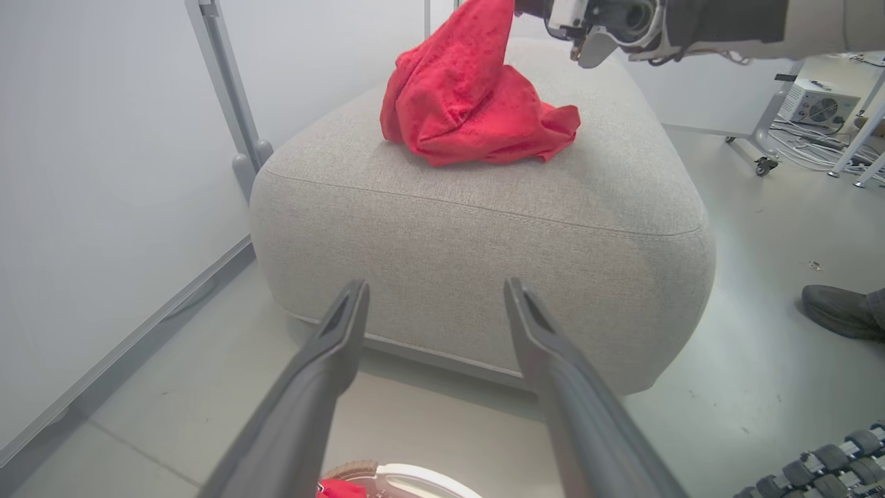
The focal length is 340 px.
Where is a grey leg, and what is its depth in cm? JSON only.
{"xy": [235, 124], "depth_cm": 64.7}
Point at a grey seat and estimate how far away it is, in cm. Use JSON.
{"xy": [483, 235], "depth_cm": 33.6}
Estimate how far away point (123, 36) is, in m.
0.432
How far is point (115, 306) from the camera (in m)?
0.496
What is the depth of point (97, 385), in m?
0.537
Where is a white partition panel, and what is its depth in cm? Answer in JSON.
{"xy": [104, 172], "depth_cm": 44.9}
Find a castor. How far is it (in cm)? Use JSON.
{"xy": [763, 167], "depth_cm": 112.6}
